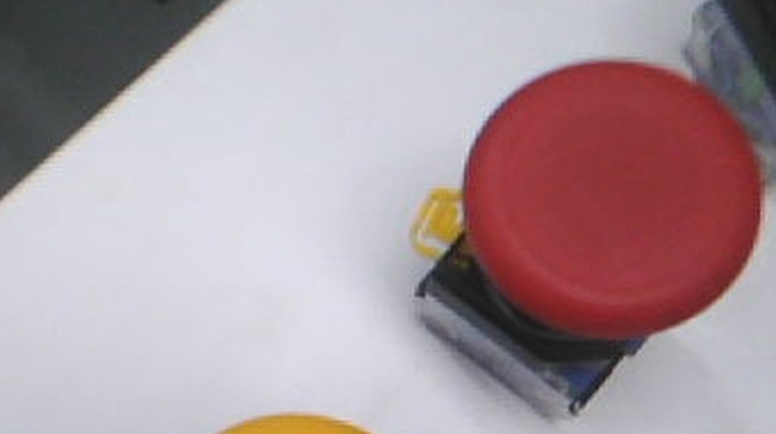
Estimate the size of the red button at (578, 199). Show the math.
Actual size ≈ 3.7 cm
Edge pixels: (465, 199), (761, 199)
Size in the image = 761 - 465 = 296 px
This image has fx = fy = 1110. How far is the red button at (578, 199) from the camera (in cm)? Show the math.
Distance = focal length × actual size / size in the image = 1110 × 3.7 / 296 = 13.9 cm
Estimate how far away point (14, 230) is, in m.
0.225
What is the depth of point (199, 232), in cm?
22.3
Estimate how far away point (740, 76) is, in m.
0.207
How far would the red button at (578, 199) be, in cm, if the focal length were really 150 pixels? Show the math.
Distance = focal length × actual size / size in the image = 150 × 3.7 / 296 = 1.9 cm
